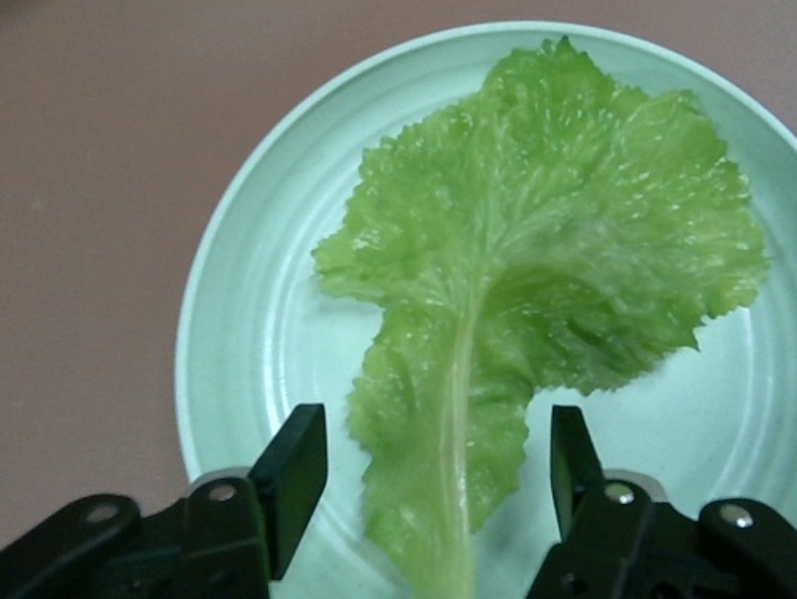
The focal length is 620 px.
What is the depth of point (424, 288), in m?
0.181
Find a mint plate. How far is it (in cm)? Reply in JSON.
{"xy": [265, 312], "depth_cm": 18.6}
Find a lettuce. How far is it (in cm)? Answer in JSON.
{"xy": [550, 234], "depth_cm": 17.9}
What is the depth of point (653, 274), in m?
0.169
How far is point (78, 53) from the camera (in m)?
0.236
